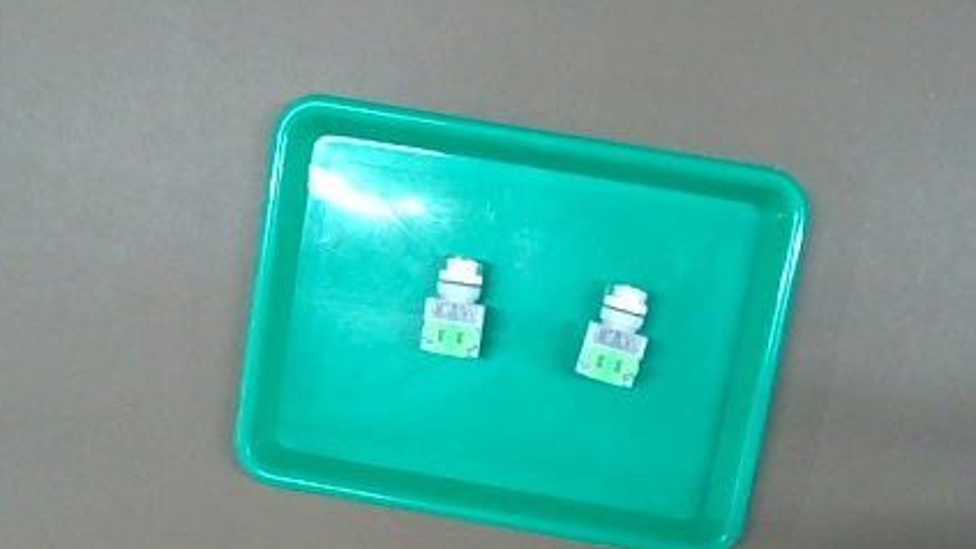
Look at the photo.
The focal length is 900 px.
### What would you say the width of the green tray is? Roughly is fine. Tell me briefly.
The green tray: about 336 mm.

### At what distance from the camera does the green tray appear? Roughly is fine. Tell me briefly.
The green tray sits about 604 mm away.

